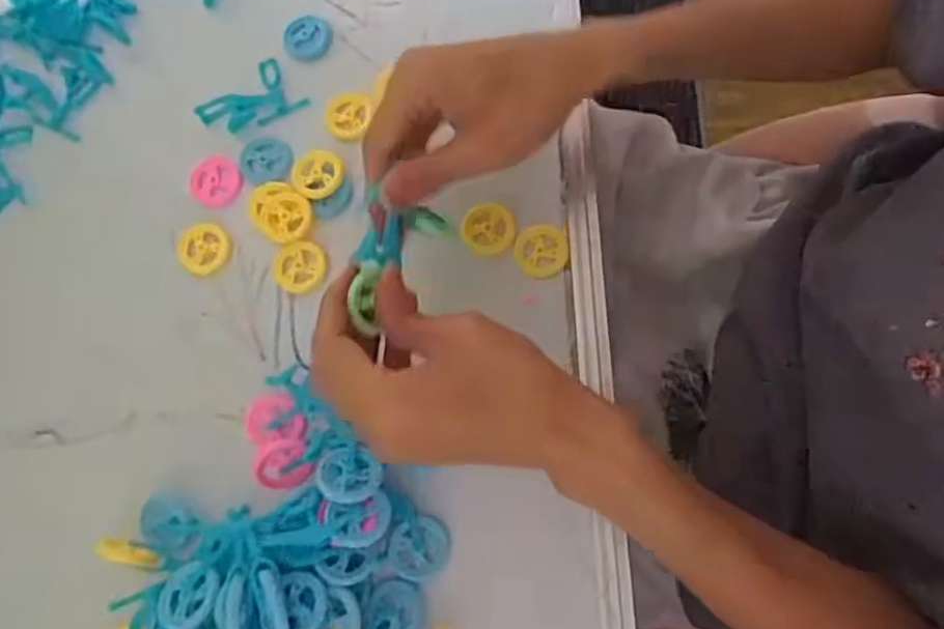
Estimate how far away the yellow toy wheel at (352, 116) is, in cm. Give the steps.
Edge pixels: (349, 92), (349, 141)
Real span ≈ 2.9 cm
Apparent span = 141 − 92 = 49 px
Focal length ≈ 710 px
Depth = focal length × real span / apparent span = 710 × 2.9 / 49 = 42.0 cm
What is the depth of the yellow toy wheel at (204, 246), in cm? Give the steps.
Edge pixels: (177, 249), (232, 249)
Real span ≈ 3.2 cm
Apparent span = 232 − 177 = 55 px
Depth = focal length × real span / apparent span = 710 × 3.2 / 55 = 41.3 cm
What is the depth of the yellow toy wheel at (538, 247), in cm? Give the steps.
Edge pixels: (513, 251), (569, 251)
Real span ≈ 3.1 cm
Apparent span = 569 − 513 = 56 px
Depth = focal length × real span / apparent span = 710 × 3.1 / 56 = 39.3 cm
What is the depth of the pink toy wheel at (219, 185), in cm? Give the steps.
Edge pixels: (188, 182), (243, 182)
Real span ≈ 3.2 cm
Apparent span = 243 − 188 = 55 px
Depth = focal length × real span / apparent span = 710 × 3.2 / 55 = 41.3 cm
